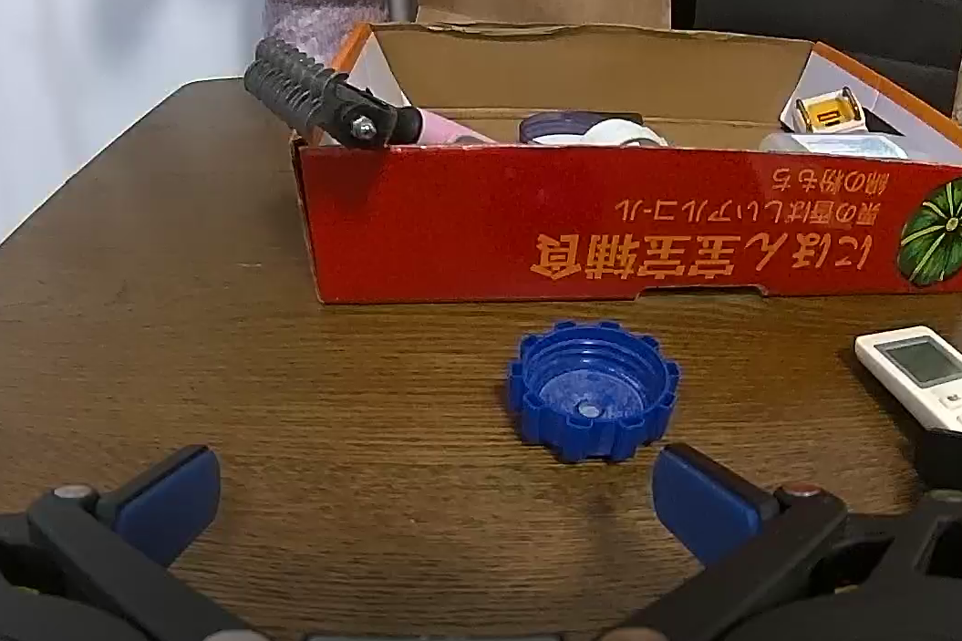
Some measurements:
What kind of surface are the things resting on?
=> They are on a brown table with a wood grain.
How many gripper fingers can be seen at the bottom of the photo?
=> Two gripper fingers can be seen.
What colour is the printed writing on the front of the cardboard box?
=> Yellow-orange
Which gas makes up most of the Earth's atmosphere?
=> Nitrogen makes up most of the Earth's atmosphere.
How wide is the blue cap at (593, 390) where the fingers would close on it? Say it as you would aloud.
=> Two inches
